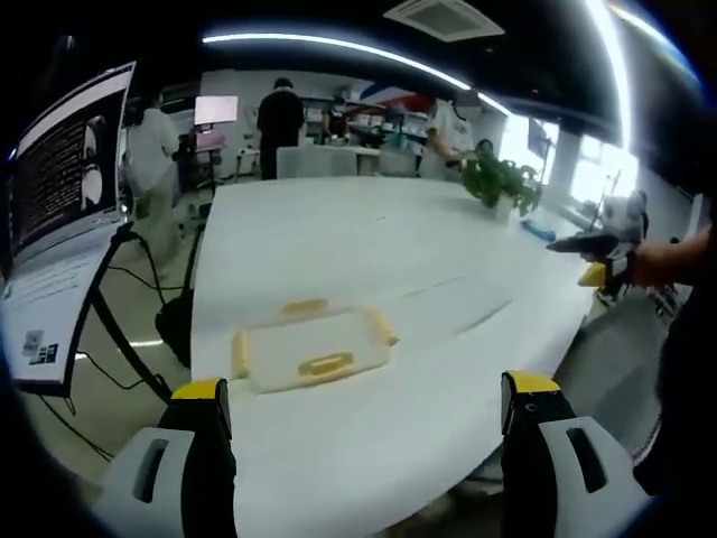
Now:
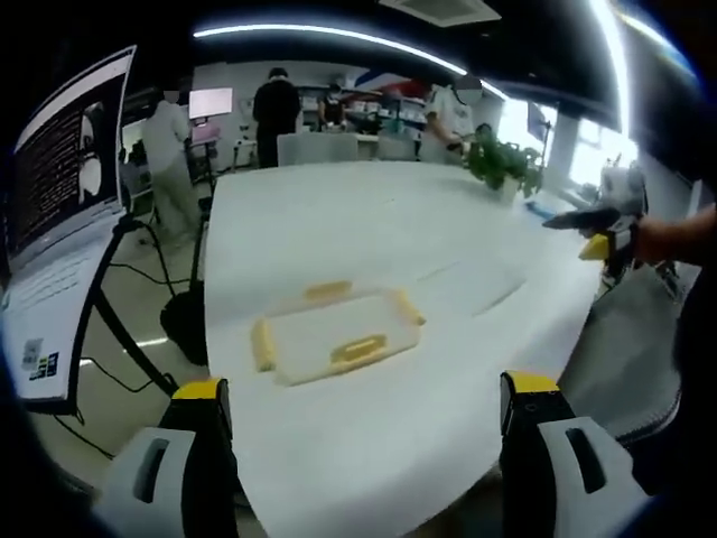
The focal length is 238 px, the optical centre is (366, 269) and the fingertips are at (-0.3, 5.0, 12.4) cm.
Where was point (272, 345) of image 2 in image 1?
[247, 355]
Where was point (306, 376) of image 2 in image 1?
[276, 386]
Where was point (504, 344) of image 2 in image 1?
[481, 365]
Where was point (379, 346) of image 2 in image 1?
[346, 363]
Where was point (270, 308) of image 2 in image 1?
[251, 320]
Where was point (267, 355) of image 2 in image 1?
[243, 364]
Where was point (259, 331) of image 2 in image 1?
[238, 341]
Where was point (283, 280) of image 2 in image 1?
[266, 294]
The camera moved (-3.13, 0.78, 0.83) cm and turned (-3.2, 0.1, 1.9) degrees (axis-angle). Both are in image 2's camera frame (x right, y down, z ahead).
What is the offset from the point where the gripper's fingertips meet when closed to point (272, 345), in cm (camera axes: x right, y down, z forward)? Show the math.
In image 1: (247, 355)
Lens distortion: too large to triangulate
Depth by eye ≈ 24.4 cm
Right of the camera ≈ -10.6 cm
Down from the camera ≈ 8.6 cm
Offset = (right, down, depth) - fingertips = (-10.6, 8.6, 24.4) - (-0.3, 5.0, 12.4) = (-10.3, 3.6, 12.0) cm
Between the fingers? no
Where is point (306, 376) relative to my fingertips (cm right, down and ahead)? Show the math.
In image 1: (276, 386)
Lens distortion: too large to triangulate
Depth by eye ≈ 22.1 cm
Right of the camera ≈ -6.1 cm
Down from the camera ≈ 10.9 cm
Offset = (right, down, depth) - fingertips = (-6.1, 10.9, 22.1) - (-0.3, 5.0, 12.4) = (-5.8, 5.9, 9.7) cm
Between the fingers? no
